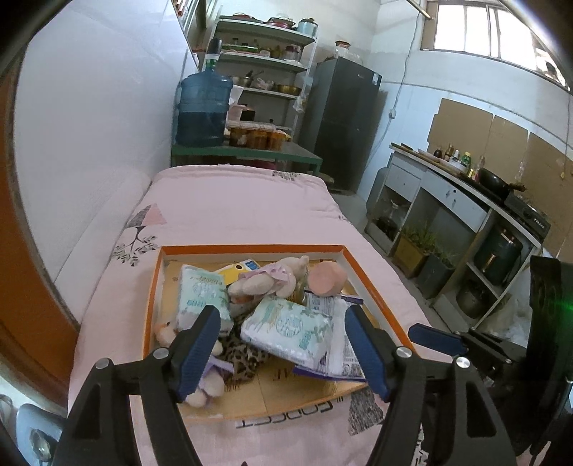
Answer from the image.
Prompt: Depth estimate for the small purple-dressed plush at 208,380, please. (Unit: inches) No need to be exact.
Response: Roughly 6 inches from the viewpoint.

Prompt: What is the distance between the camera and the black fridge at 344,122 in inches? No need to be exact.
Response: Around 75 inches.

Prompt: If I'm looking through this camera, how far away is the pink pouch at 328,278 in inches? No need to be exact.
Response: Depth: 9 inches.

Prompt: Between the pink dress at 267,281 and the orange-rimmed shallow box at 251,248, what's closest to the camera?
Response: It's the pink dress.

